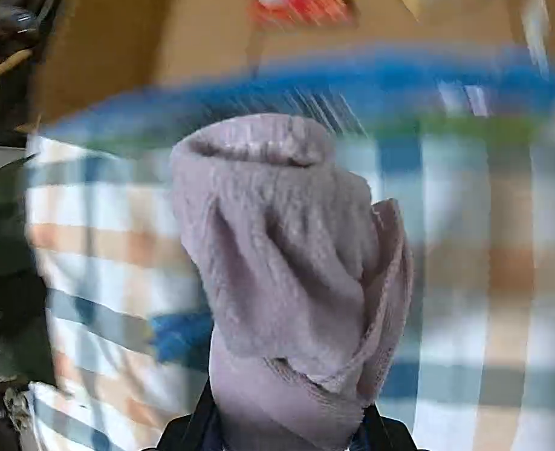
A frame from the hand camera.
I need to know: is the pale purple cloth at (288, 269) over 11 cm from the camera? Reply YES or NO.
NO
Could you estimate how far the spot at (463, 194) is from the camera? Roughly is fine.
23 cm
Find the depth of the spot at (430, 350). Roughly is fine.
22 cm
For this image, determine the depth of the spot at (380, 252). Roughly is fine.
8 cm
